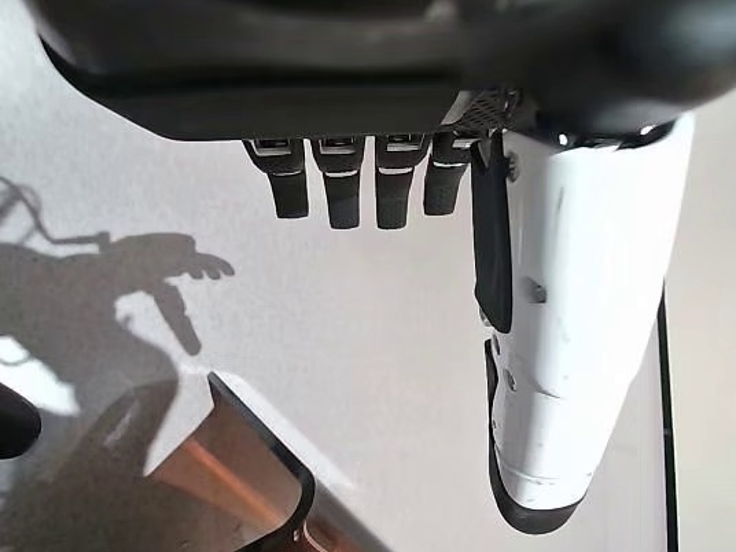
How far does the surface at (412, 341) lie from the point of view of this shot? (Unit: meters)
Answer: 0.776m
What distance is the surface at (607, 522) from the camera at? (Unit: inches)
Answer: 44.4in
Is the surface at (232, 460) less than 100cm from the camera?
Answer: yes
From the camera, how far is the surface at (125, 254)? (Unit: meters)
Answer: 0.515m
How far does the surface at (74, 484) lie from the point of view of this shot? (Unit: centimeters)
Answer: 48.0cm
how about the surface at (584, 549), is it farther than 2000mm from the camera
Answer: no
